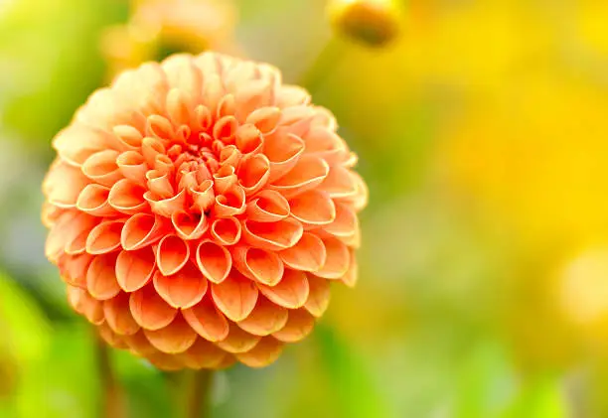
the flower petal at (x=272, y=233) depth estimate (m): 0.293
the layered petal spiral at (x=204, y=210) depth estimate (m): 0.295
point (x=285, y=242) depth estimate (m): 0.287
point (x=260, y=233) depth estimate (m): 0.294
